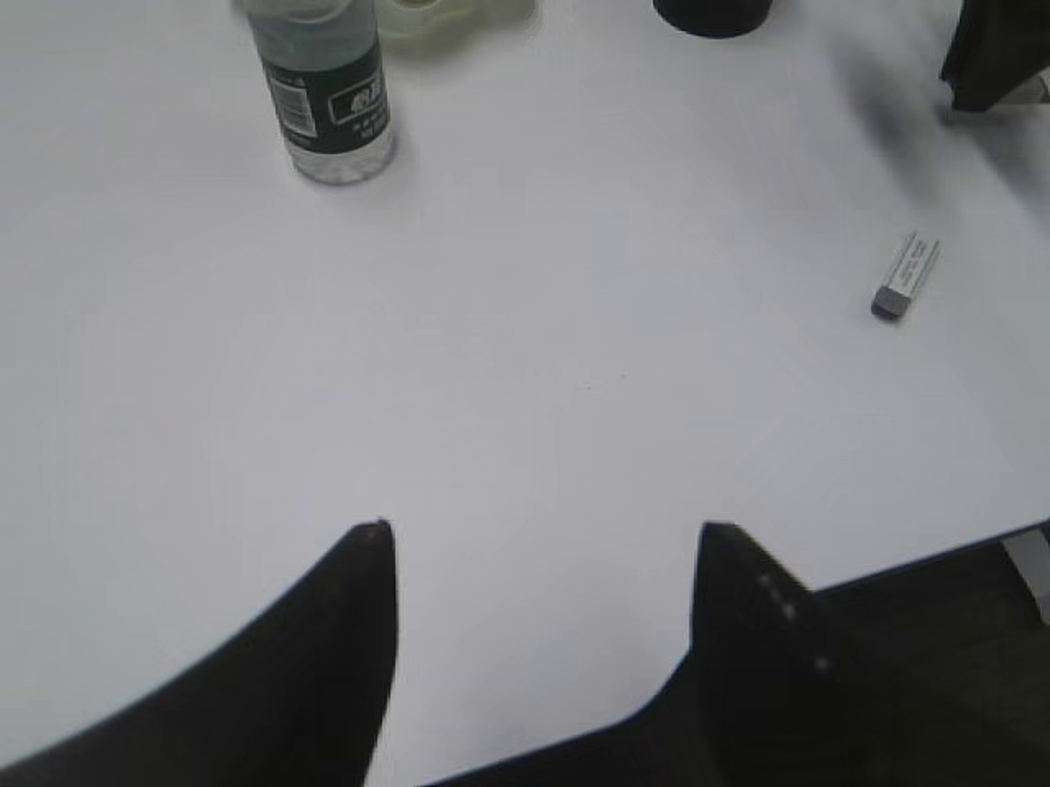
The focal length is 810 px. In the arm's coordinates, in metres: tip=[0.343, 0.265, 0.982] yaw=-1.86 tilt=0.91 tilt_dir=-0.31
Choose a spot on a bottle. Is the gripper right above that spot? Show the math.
Bottle: at (319, 45)
Spot straight below the gripper: (513, 745)
Gap right in the picture: about -0.095 m
Gap up in the picture: about 0.276 m
Picture right, in the arm's axes = (cos(yaw), sin(yaw)) = (cos(-1.86), sin(-1.86)) = (-0.285, -0.958)
Picture up, in the arm's axes = (-sin(yaw), cos(yaw)) = (0.958, -0.285)
Move = gap right * picture right + gap up * picture up = -0.095 * (-0.285, -0.958) + 0.276 * (0.958, -0.285) = (0.291, 0.012) m
Target = tip + move = (0.343, 0.265) + (0.291, 0.012) = (0.634, 0.277) m
Distance to move = sqrt(0.291^2 + 0.012^2) = 0.291 m
Lined up (within 0.02 m)? 0.291 >= 0.02, so no
